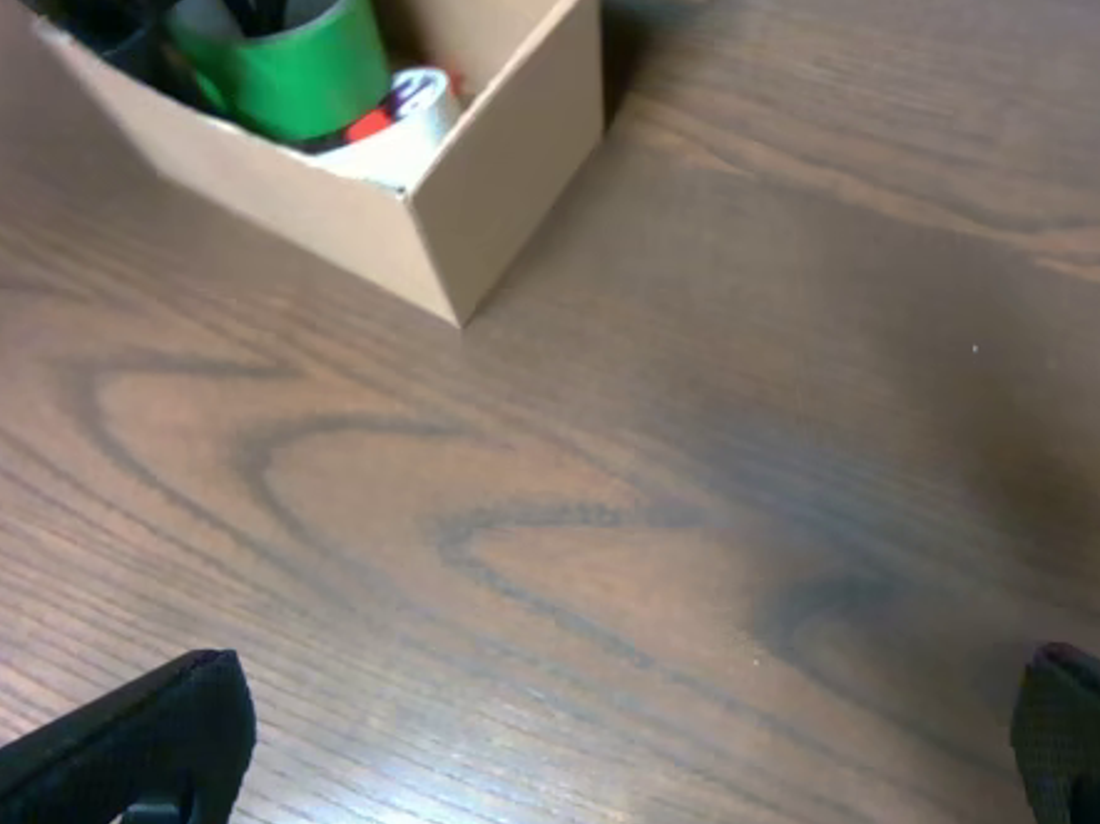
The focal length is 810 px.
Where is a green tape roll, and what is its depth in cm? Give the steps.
Position in the image: (299, 80)
Edges: (199, 74), (380, 38)
Size in the image = √((380 - 199)² + (74 - 38)²) = 185 px
Actual size ≈ 7.6 cm
Distance = focal length · actual size / size in the image = 810 · 7.6 / 185 = 33.3 cm
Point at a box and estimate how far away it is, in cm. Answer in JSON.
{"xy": [498, 23], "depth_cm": 39.5}
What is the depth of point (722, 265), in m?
0.39
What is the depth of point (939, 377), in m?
0.37
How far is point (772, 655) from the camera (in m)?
0.32
